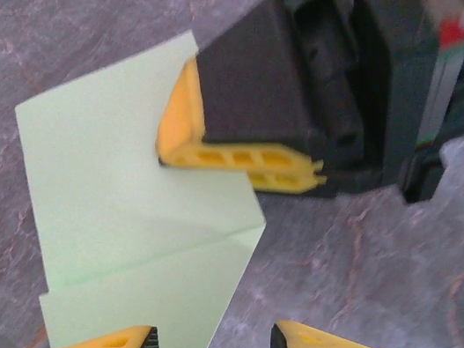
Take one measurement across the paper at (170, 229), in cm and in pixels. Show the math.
Physical size ≈ 9.2 cm
Endpoints: (46, 278), (255, 196)
Apparent size = √((255 - 46)² + (278 - 196)²) = 225 px
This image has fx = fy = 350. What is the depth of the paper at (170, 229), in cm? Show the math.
Distance from the camera = focal length × physical size / apparent size = 350 × 9.2 / 225 = 14.3 cm
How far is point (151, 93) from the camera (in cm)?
15.2
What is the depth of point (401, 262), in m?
0.19
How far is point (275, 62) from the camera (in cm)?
10.6
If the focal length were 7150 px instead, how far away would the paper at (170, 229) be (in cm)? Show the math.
Distance from the camera = focal length × physical size / apparent size = 7150 × 9.2 / 225 = 292.4 cm
